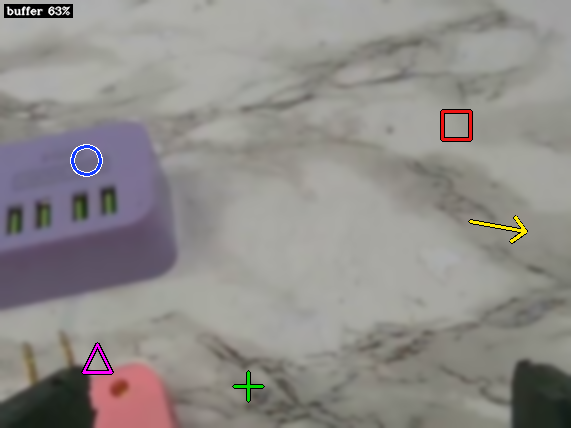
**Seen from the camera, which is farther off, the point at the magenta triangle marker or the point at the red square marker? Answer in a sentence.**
Comparing how far the point at the magenta triangle marker and the point at the red square marker are from the camera, the farther is the point at the red square marker.

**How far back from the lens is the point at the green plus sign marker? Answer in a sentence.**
Along the camera's viewing axis, the point at the green plus sign marker is 23.1 cm out.

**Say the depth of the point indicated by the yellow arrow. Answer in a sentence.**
The camera sees the point indicated by the yellow arrow at a depth of 25.5 cm.

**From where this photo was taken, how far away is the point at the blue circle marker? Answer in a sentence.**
From where the picture was taken, the point at the blue circle marker is about 25.8 cm away.

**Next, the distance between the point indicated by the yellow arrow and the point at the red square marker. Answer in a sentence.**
The distance from the point indicated by the yellow arrow to the point at the red square marker is 5.7 cm.

